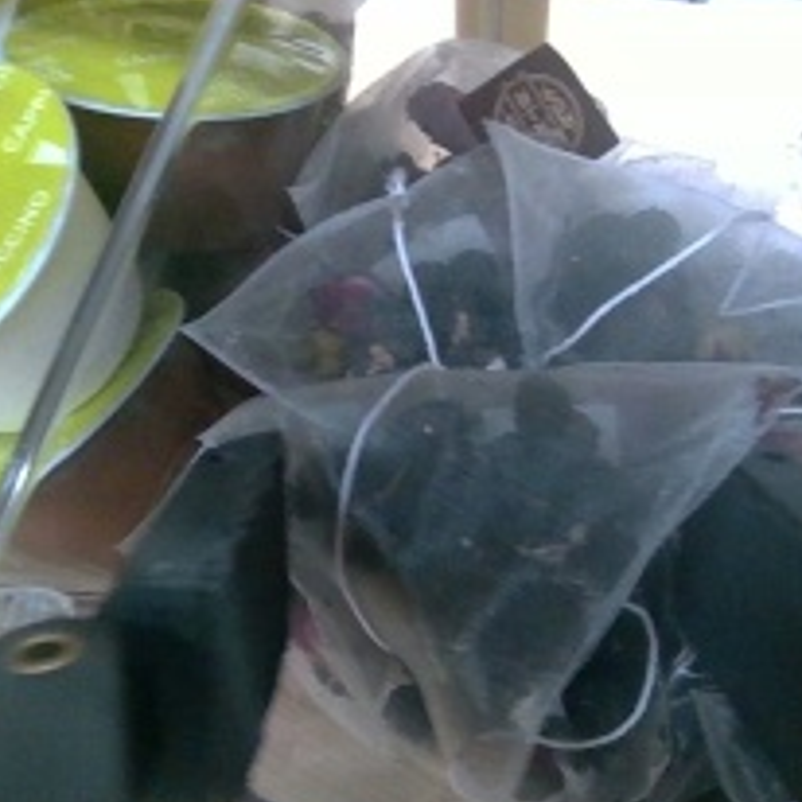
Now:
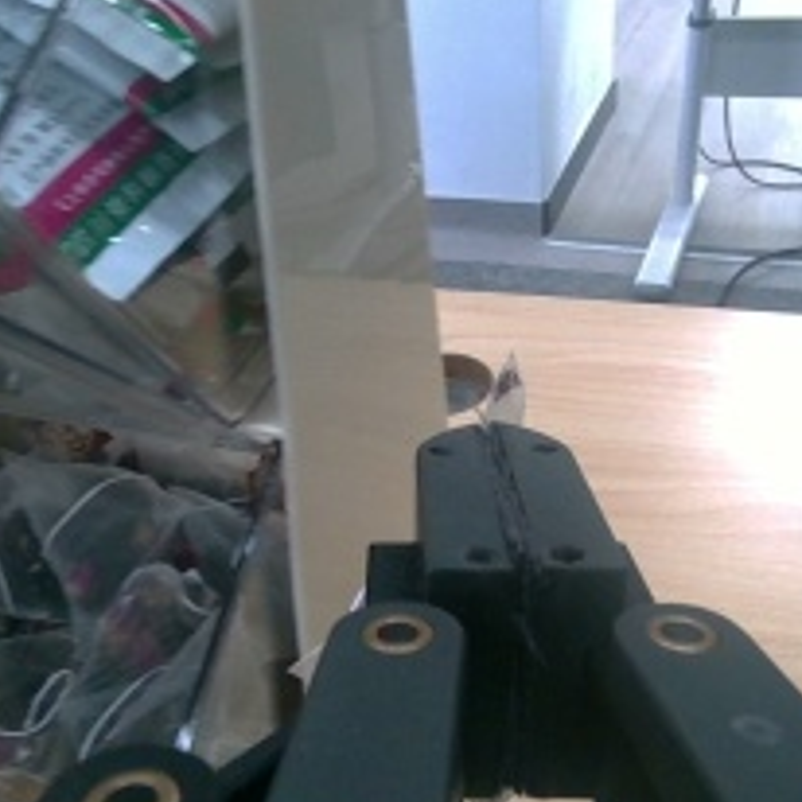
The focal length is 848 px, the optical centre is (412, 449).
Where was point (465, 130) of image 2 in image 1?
out of view
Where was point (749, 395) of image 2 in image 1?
out of view
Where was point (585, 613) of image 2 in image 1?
on the gripper
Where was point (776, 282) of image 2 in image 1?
out of view
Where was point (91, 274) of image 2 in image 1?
out of view
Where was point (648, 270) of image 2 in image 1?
hidden
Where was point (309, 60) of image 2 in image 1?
out of view
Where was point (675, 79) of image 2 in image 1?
out of view
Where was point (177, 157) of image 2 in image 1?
out of view
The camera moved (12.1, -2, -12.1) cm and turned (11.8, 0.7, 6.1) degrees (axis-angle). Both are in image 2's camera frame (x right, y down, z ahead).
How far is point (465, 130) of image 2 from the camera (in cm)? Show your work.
Match in image 1: out of view, so can't triangulate
Depth ≈ 172.6 cm
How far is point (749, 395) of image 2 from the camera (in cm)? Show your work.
Match in image 1: out of view, so can't triangulate
Depth ≈ 37.1 cm
